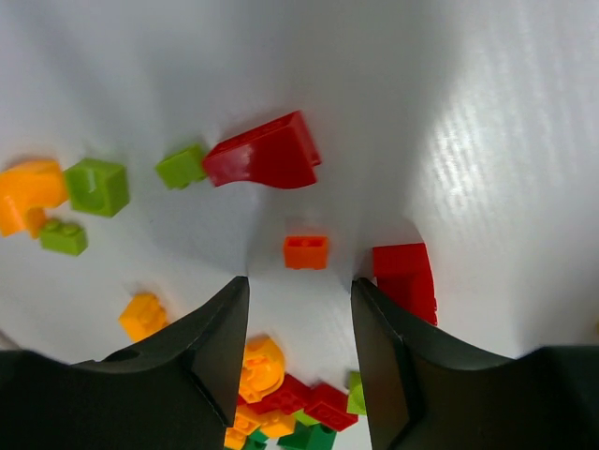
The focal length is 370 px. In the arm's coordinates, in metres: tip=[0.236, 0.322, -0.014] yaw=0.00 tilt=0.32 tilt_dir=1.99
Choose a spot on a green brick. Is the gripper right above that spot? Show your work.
Green brick: pixel (96, 183)
Where the gripper would land: (300, 277)
Error right in the picture ≈ -0.072 m
Error up in the picture ≈ 0.042 m
Picture right, in the arm's axes = (cos(yaw), sin(yaw)) = (cos(0.00), sin(0.00)) = (1.000, 0.000)
Picture up, in the arm's axes = (-sin(yaw), cos(yaw)) = (0.000, 1.000)
Move = error right × picture right + error up × picture up = -0.072 × (1.000, 0.000) + 0.042 × (0.000, 1.000) = (-0.072, 0.042) m
Target = tip + move = (0.236, 0.322) + (-0.072, 0.042) = (0.164, 0.364) m
Distance to move = √((-0.072)² + 0.042²) = 0.083 m
Lined up (within 0.02 m)? 0.083 ≥ 0.02, so no
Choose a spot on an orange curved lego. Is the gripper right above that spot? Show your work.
Orange curved lego: pixel (32, 187)
Where the gripper would land: (300, 277)
Error right in the picture ≈ -0.101 m
Error up in the picture ≈ 0.038 m
Picture right, in the arm's axes = (cos(yaw), sin(yaw)) = (cos(0.00), sin(0.00)) = (1.000, 0.000)
Picture up, in the arm's axes = (-sin(yaw), cos(yaw)) = (0.000, 1.000)
Move = error right × picture right + error up × picture up = -0.101 × (1.000, 0.000) + 0.038 × (0.000, 1.000) = (-0.101, 0.038) m
Target = tip + move = (0.236, 0.322) + (-0.101, 0.038) = (0.135, 0.360) m
Distance to move = √((-0.101)² + 0.038²) = 0.108 m
Lined up (within 0.02 m)? 0.108 ≥ 0.02, so no
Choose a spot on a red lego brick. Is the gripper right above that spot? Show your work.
Red lego brick: pixel (275, 155)
Where the gripper would land: (300, 277)
Error right in the picture ≈ -0.004 m
Error up in the picture ≈ 0.058 m
Picture right, in the arm's axes = (cos(yaw), sin(yaw)) = (cos(0.00), sin(0.00)) = (1.000, 0.000)
Picture up, in the arm's axes = (-sin(yaw), cos(yaw)) = (0.000, 1.000)
Move = error right × picture right + error up × picture up = -0.004 × (1.000, 0.000) + 0.058 × (0.000, 1.000) = (-0.004, 0.058) m
Target = tip + move = (0.236, 0.322) + (-0.004, 0.058) = (0.232, 0.380) m
Distance to move = √((-0.004)² + 0.058²) = 0.058 m
Lined up (within 0.02 m)? 0.058 ≥ 0.02, so no
